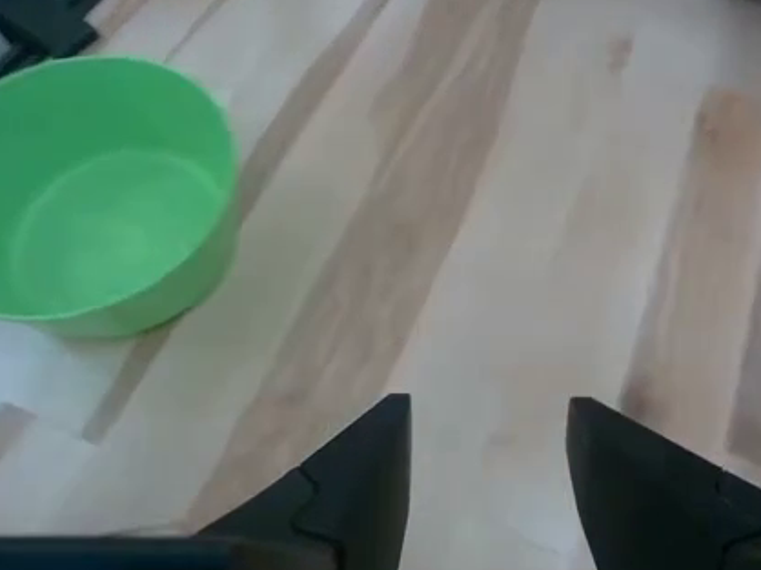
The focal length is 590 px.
Query: What lateral offset separates the bright green mini bowl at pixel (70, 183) from the gripper's fingertips?
Result: 17.7 cm to the left
Query: Does the TCP fall short of the bright green mini bowl after 40 cm along its heading?
Result: no
Query: Before grasping, in my camera's picture, do I need to go up or down to point straight at the bright green mini bowl?
Result: up
